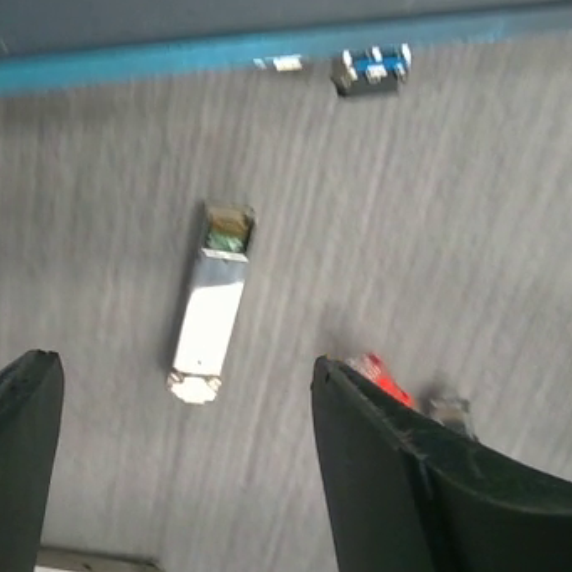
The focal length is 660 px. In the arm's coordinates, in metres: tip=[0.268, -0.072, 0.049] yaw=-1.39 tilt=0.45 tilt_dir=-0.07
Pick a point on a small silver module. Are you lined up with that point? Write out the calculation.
Small silver module: pixel (217, 286)
Spot straight below the gripper: (170, 293)
Gap right in the image ≈ 0.012 m
Gap up in the image ≈ 0.005 m
Image right, in the arm's axes = (cos(yaw), sin(yaw)) = (cos(-1.39), sin(-1.39)) = (0.180, -0.984)
Image up, in the arm's axes = (-sin(yaw), cos(yaw)) = (0.984, 0.180)
Move = gap right × image right + gap up × image up = 0.012 × (0.180, -0.984) + 0.005 × (0.984, 0.180) = (0.007, -0.011) m
Goal = tip + move = (0.268, -0.072) + (0.007, -0.011) = (0.275, -0.083) m
Length of the move = √(0.007² + (-0.011)²) = 0.013 m
Lined up (within 0.02 m)? 0.013 < 0.02, so yes
